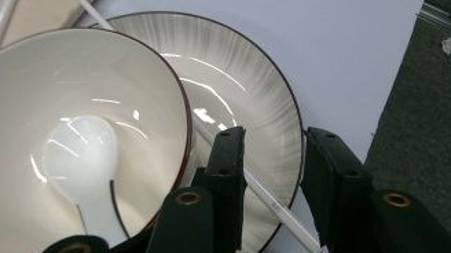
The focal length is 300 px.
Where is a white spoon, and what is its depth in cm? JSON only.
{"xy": [80, 157], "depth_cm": 16.6}
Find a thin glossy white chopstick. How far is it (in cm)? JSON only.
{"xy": [0, 24], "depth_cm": 23.1}
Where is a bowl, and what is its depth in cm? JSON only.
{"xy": [72, 73], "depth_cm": 15.8}
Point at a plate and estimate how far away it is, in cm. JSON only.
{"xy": [239, 94], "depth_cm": 20.7}
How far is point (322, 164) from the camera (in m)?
0.087
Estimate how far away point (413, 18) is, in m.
0.253
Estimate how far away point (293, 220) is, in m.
0.158
